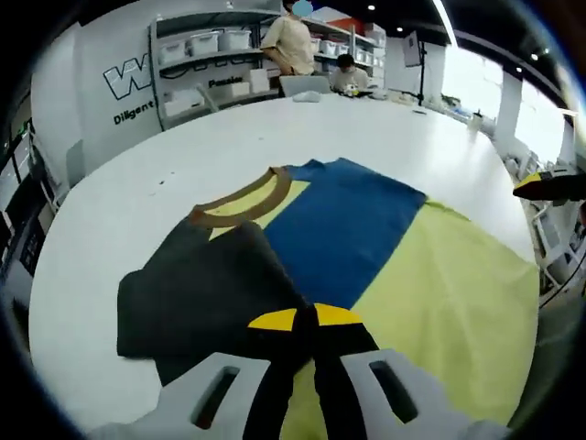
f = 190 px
**Question:** Between the spot at (x=298, y=296) and the spot at (x=143, y=205), how far is it? Answer in centimeters. Round it. Digits only.
**Answer:** 27

**Question:** distance from camera to the spot at (x=184, y=203)? Answer in centimeters. Round it. Digits only.
**Answer:** 23

**Question:** the spot at (x=374, y=255) further than 36 centimeters from cam
**Answer:** Nope.

**Question:** How much farther than the spot at (x=421, y=345) is the spot at (x=197, y=216) from the camera? Answer in centimeters. Round it. Digits only.
**Answer:** 10

**Question:** Who's closer to the camera, the spot at (x=298, y=296) or the spot at (x=301, y=202)?
**Answer:** spot at (x=298, y=296)

